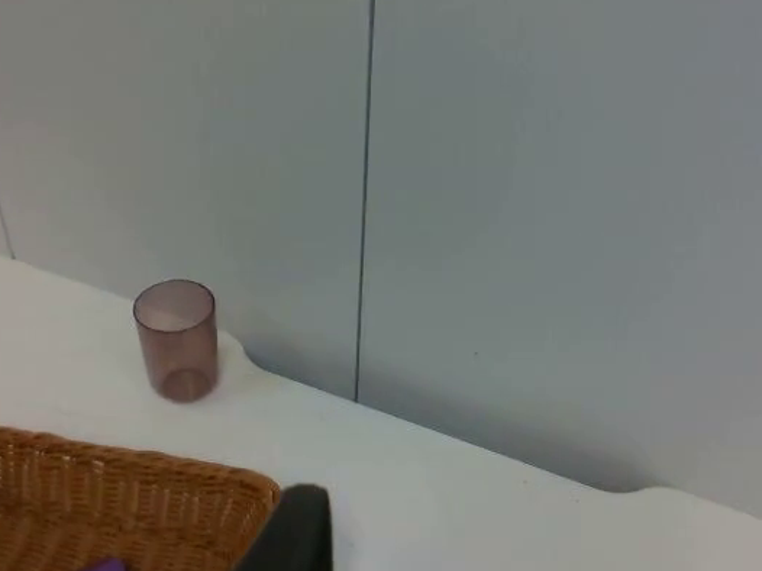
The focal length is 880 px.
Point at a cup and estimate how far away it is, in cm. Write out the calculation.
Pixel: (177, 339)
Edges: (171, 280), (180, 401)
Apparent size = √((180 - 171)² + (401 - 280)²) = 121 px
Actual size ≈ 11.1 cm
Distance = focal length × actual size / apparent size = 880 × 11.1 / 121 = 80.7 cm
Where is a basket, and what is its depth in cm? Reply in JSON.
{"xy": [55, 507], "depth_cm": 69.5}
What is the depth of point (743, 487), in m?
0.737
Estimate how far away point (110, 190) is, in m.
0.839
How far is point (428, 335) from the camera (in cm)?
78.0
